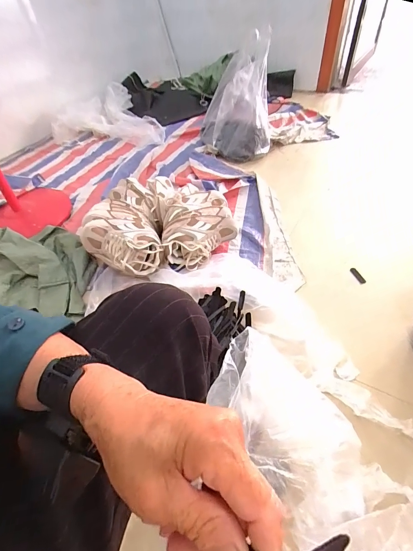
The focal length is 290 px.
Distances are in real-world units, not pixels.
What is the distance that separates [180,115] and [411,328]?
1.987m

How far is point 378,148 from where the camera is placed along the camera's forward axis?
1607 mm

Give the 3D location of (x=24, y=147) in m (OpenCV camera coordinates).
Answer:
(-1.283, -0.903, 2.067)

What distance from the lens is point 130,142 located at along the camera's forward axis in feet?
6.003

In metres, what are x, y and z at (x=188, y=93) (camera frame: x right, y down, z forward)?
(-0.128, -1.305, 2.104)

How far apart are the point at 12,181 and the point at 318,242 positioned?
158.0 centimetres

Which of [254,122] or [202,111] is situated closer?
[254,122]

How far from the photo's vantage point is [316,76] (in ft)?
6.122

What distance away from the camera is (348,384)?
673mm

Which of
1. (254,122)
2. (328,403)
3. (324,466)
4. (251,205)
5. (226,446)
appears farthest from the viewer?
(254,122)

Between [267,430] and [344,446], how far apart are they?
129 mm

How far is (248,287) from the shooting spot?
0.831m

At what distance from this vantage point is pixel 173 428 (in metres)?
0.152

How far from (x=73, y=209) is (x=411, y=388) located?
138.6 cm

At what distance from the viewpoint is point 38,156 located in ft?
6.593

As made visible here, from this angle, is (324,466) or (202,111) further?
(202,111)

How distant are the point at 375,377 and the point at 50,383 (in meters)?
0.710

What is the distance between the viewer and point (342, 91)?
1.994 m

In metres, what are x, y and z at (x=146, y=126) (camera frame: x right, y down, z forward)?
(-0.364, -0.897, 1.770)

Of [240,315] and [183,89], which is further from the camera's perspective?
[183,89]

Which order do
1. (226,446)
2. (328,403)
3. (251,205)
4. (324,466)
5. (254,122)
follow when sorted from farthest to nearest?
1. (254,122)
2. (251,205)
3. (328,403)
4. (324,466)
5. (226,446)

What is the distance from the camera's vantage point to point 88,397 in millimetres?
187

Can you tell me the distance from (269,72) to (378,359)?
1.815 metres
